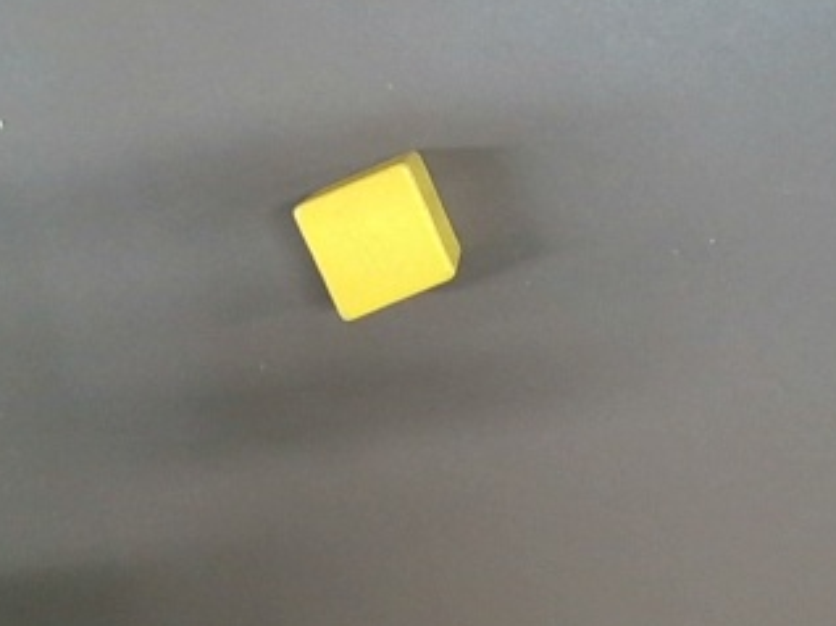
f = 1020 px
For a 9 cm opening, is the yellow cube at (379, 238) narrow enough?
yes
i need the depth for the yellow cube at (379, 238)
Tell me briefly.
It's 40.5 cm away.
